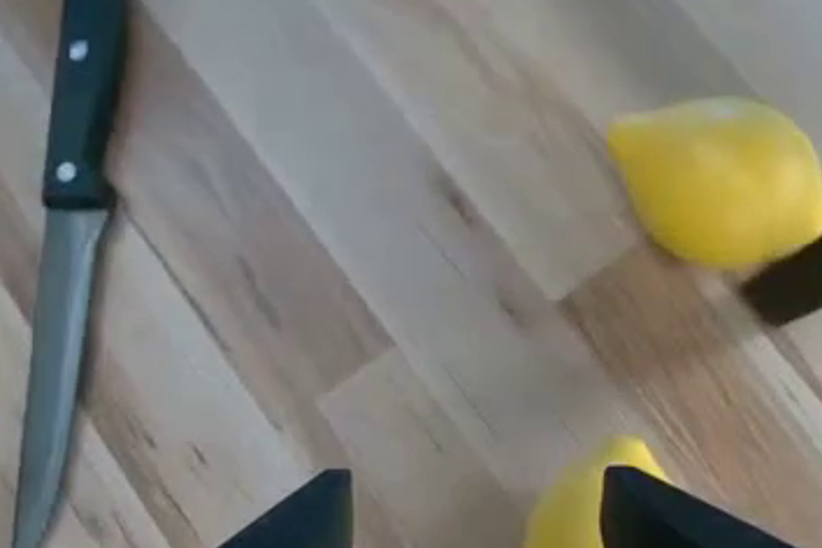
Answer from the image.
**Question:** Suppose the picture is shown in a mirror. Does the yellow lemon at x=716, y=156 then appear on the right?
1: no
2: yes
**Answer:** 1

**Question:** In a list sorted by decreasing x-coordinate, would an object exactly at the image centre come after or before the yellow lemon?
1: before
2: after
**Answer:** 2

